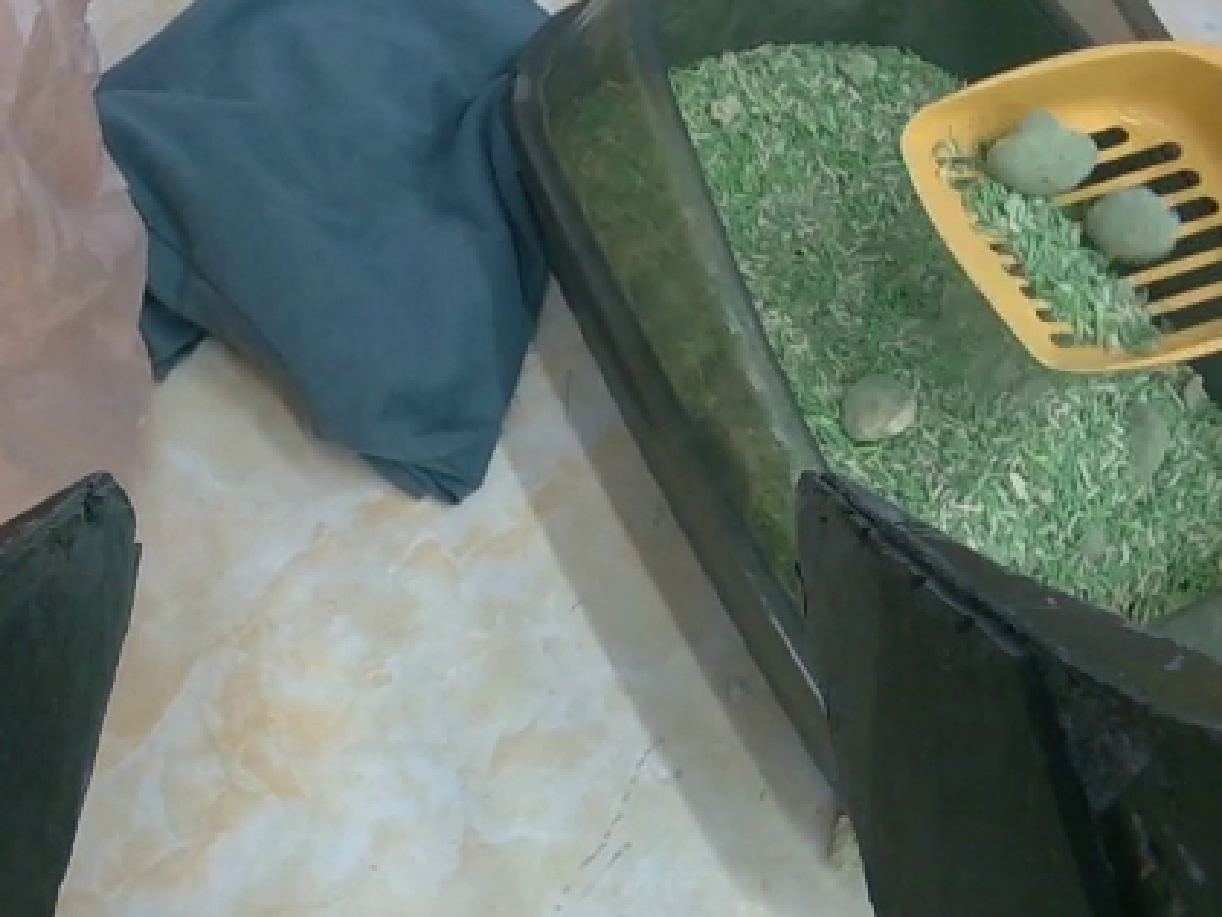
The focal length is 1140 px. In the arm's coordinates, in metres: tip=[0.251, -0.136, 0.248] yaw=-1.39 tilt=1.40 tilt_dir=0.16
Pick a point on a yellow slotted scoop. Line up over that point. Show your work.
Yellow slotted scoop: at (1188, 123)
Where the gripper would land: (364, 798)
Error right in the image ≈ 0.240 m
Error up in the image ≈ 0.184 m
Image right, in the arm's axes = (cos(yaw), sin(yaw)) = (cos(-1.39), sin(-1.39)) = (0.180, -0.984)
Image up, in the arm's axes = (-sin(yaw), cos(yaw)) = (0.984, 0.180)
Move = error right * image right + error up * image up = 0.240 * (0.180, -0.984) + 0.184 * (0.984, 0.180) = (0.224, -0.203) m
New position = tip + move = (0.251, -0.136) + (0.224, -0.203) = (0.475, -0.339) m
Distance to move = sqrt(0.224^2 + (-0.203)^2) = 0.302 m
Lined up before the move (within 0.02 m)? 0.302 >= 0.02, so no
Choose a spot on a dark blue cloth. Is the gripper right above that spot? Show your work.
Dark blue cloth: at (306, 132)
Where the gripper would land: (364, 798)
Error right in the image ≈ -0.035 m
Error up in the image ≈ 0.220 m
Image right, in the arm's axes = (cos(yaw), sin(yaw)) = (cos(-1.39), sin(-1.39)) = (0.180, -0.984)
Image up, in the arm's axes = (-sin(yaw), cos(yaw)) = (0.984, 0.180)
Move = error right * image right + error up * image up = -0.035 * (0.180, -0.984) + 0.220 * (0.984, 0.180) = (0.210, 0.074) m
New position = tip + move = (0.251, -0.136) + (0.210, 0.074) = (0.461, -0.062) m
Distance to move = sqrt(0.210^2 + 0.074^2) = 0.223 m
Lined up (within 0.02 m)? 0.223 >= 0.02, so no
